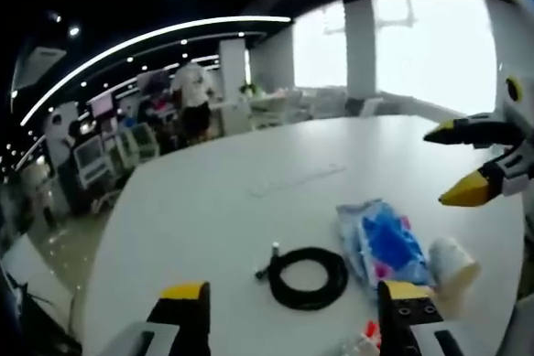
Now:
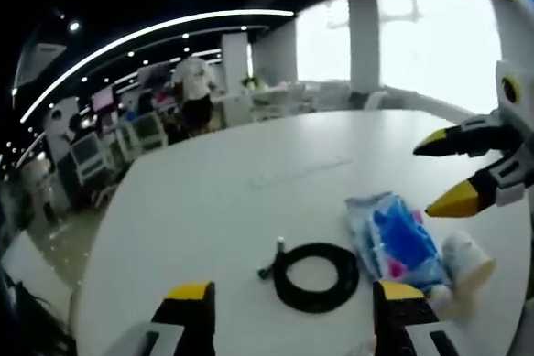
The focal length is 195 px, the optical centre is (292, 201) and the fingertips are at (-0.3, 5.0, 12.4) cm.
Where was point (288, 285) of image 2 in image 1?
[282, 286]
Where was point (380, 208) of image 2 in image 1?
[369, 214]
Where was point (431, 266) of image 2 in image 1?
[415, 269]
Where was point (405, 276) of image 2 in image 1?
[390, 277]
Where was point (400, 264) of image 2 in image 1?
[386, 267]
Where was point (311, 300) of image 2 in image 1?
[304, 300]
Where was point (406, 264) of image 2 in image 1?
[391, 267]
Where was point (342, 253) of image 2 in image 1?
[332, 256]
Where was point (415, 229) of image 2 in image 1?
[400, 234]
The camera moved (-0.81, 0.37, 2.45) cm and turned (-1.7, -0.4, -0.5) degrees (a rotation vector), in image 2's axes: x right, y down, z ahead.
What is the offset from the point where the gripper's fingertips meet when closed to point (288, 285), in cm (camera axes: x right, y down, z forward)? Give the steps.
In image 1: (282, 286)
Lens distortion: small
With the camera's turn undone = (282, 286) rotated by (1.7, 0.4, 0.5) degrees = (283, 279)
Disparity in y = 279 − 285 = -6 px, too small to triangulate
Estimated depth ≈ 22.0 cm
Right of the camera ≈ -0.5 cm
Down from the camera ≈ 10.2 cm
Offset = (right, down, depth) − fingertips = (-0.5, 10.2, 22.0) − (-0.3, 5.0, 12.4) = (-0.2, 5.2, 9.6) cm
Between the fingers? no
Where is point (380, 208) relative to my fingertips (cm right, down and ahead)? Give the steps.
In image 1: (369, 214)
Lens distortion: too large to triangulate
Estimated depth ≈ 29.3 cm
Right of the camera ≈ 14.2 cm
Down from the camera ≈ 1.1 cm
Offset = (right, down, depth) − fingertips = (14.2, 1.1, 29.3) − (-0.3, 5.0, 12.4) = (14.5, -3.9, 16.9) cm
Between the fingers? no
